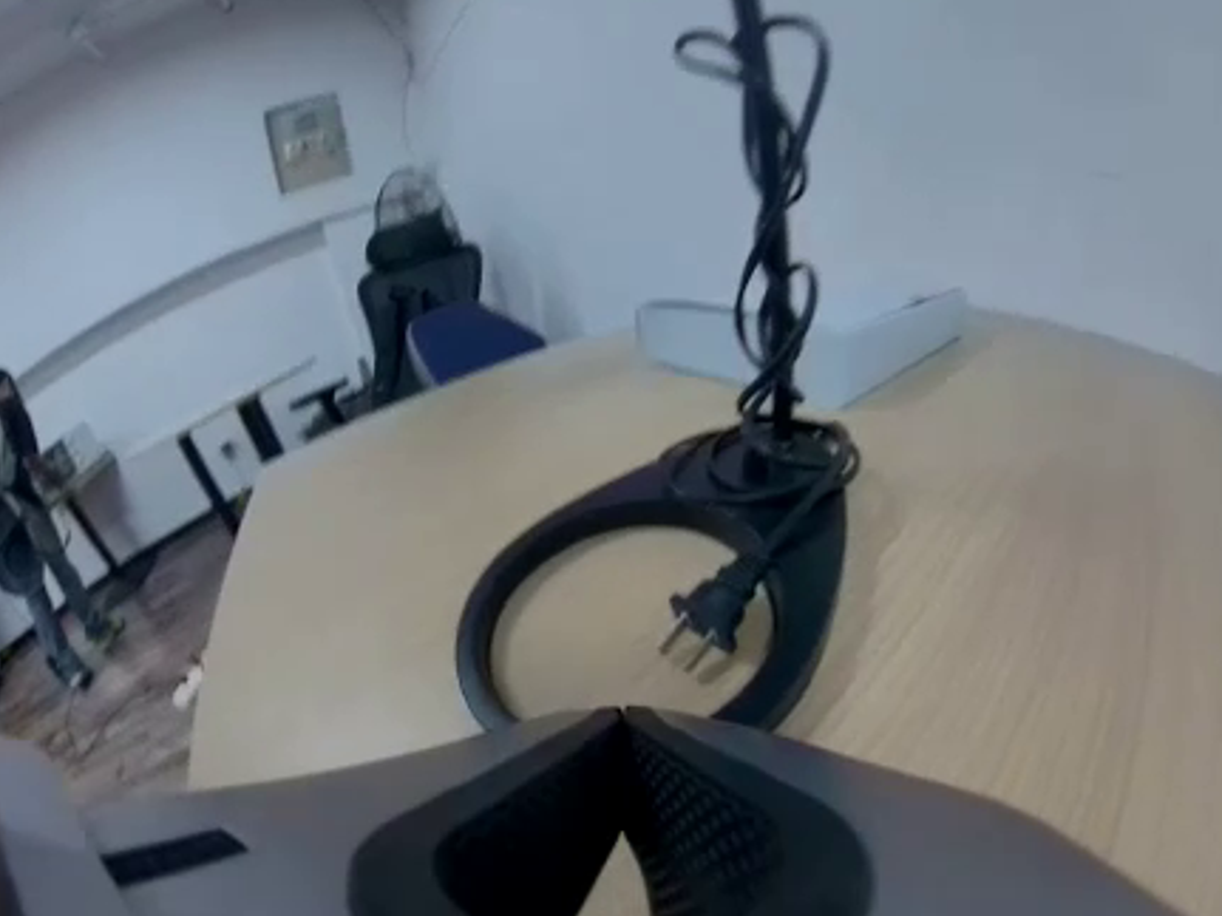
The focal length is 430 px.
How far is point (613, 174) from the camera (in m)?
1.086
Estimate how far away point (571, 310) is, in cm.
161.0
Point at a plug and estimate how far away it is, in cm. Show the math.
Position in the image: (715, 605)
Opposite edges: (676, 596), (740, 620)
Apparent span = √((740 - 676)² + (620 - 596)²) = 68 px
Real span ≈ 2.5 cm
Distance = focal length × real span / apparent span = 430 × 2.5 / 68 = 15.8 cm
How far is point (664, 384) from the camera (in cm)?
40.3
